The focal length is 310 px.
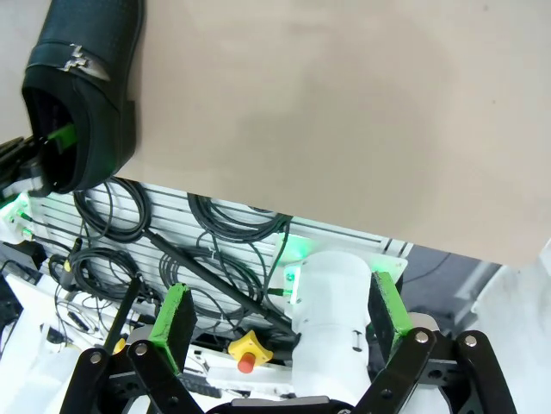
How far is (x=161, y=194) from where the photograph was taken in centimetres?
54.0

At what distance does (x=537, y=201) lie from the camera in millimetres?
272

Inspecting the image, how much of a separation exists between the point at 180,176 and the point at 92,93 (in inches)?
5.58

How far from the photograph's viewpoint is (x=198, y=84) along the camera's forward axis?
266 mm

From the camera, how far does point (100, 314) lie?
2.581 ft

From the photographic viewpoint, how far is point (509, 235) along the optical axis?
1.007ft

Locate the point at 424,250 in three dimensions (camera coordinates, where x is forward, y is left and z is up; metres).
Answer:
(1.445, -0.745, -0.171)

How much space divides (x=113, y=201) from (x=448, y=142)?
57.7 centimetres

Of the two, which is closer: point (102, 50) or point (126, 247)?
point (102, 50)

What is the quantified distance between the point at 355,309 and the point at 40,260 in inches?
32.81

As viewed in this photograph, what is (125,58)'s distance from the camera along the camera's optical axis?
0.225m

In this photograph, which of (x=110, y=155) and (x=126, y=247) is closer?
(x=110, y=155)

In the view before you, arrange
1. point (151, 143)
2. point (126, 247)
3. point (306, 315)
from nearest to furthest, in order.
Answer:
point (151, 143), point (306, 315), point (126, 247)

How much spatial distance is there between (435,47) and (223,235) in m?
0.446

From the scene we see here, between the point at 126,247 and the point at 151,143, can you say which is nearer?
the point at 151,143

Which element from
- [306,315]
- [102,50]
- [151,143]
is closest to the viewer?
[102,50]

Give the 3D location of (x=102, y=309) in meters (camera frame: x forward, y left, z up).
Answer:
(0.783, 0.505, -0.269)

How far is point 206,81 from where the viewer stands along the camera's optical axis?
26.4 centimetres

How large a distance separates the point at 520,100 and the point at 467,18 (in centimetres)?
9.5

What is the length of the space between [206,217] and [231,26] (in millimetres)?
362

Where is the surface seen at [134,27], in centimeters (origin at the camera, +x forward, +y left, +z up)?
(21.8, 12.5, 16.6)

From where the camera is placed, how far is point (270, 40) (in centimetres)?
23.5

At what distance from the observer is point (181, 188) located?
34.2 cm
